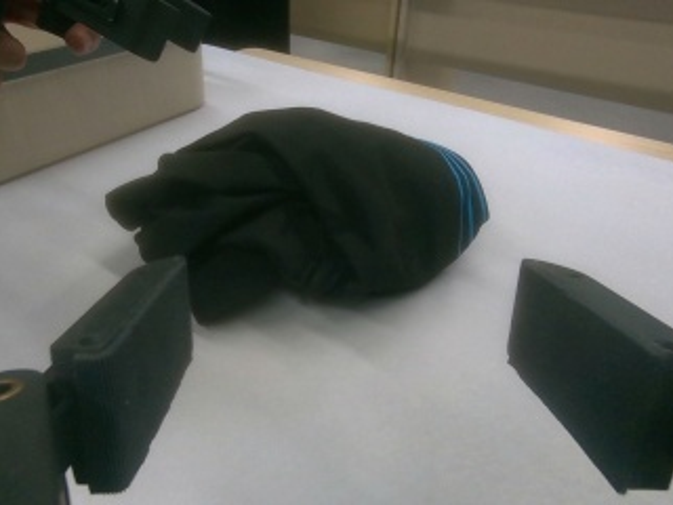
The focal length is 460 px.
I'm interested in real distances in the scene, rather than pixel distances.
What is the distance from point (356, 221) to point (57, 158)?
284 mm

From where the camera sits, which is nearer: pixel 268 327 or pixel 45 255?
pixel 268 327

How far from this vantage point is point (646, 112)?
4.937 ft

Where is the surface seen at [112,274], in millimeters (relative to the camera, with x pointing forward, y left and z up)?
(265, 134, -13)

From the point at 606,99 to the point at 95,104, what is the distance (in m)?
1.627

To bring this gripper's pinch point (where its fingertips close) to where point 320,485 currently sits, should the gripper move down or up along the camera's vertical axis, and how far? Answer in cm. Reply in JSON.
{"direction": "down", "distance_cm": 8.3}

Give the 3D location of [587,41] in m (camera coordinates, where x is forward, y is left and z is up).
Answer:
(1.464, -0.780, 0.659)

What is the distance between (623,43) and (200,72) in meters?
1.470

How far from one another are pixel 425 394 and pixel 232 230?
124mm

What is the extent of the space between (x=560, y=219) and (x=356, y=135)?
0.179m

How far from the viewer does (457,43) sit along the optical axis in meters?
1.633

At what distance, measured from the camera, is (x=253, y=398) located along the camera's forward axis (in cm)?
20.4

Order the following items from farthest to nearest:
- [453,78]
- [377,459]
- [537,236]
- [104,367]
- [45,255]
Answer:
[453,78]
[537,236]
[45,255]
[377,459]
[104,367]

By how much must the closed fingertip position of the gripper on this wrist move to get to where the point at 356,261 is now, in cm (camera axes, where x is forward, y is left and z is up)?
(12.5, -0.8, 0.2)

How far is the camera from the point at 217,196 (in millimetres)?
233

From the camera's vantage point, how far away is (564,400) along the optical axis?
3.36 inches

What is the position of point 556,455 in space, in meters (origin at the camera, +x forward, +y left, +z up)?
(0.190, -0.089, -0.082)

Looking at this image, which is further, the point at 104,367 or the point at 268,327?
the point at 268,327

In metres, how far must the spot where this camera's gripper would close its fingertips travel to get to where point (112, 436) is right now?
0.063

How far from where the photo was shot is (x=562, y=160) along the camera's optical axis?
413mm

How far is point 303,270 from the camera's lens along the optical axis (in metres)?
0.240

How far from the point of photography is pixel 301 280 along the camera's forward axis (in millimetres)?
242

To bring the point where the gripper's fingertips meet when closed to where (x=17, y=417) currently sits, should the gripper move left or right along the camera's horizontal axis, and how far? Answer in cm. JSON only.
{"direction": "left", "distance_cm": 4.1}

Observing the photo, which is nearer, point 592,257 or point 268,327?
point 268,327

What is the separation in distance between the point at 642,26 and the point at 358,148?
1568 mm

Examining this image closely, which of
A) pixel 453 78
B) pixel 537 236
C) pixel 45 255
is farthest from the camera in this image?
pixel 453 78

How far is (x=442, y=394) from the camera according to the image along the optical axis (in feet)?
0.693
